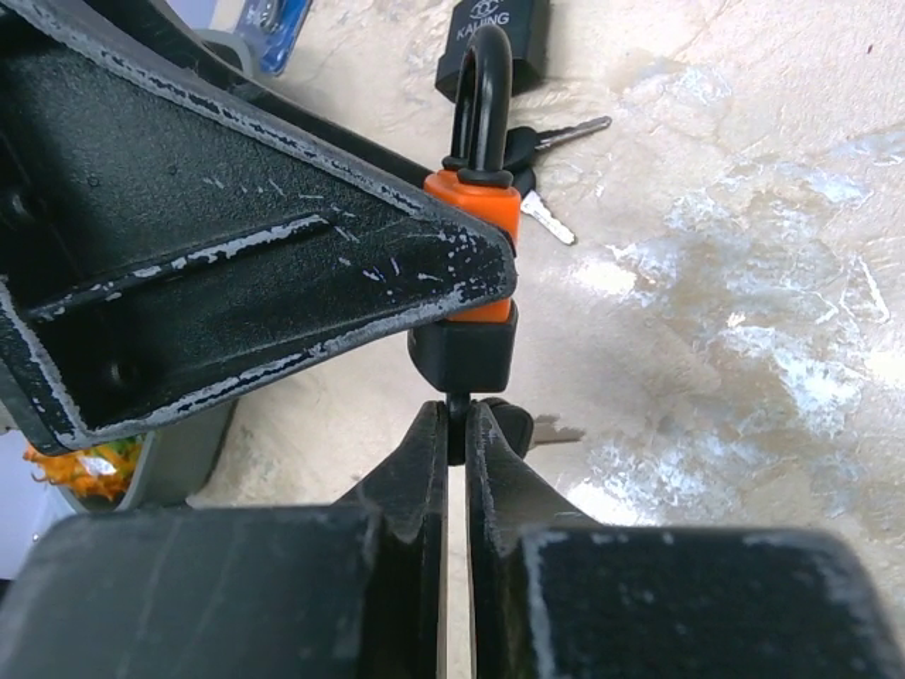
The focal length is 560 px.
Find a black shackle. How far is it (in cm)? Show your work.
Pixel: (485, 78)
Opposite edges: (477, 30), (477, 184)
Apparent span = 184 - 30 = 154 px
True span ≈ 2.9 cm
Depth = focal length × true span / apparent span = 560 × 2.9 / 154 = 10.5 cm
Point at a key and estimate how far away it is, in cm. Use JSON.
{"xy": [555, 229], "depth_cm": 26.1}
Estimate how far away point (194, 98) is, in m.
0.084
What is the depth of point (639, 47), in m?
0.250
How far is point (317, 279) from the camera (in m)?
0.100
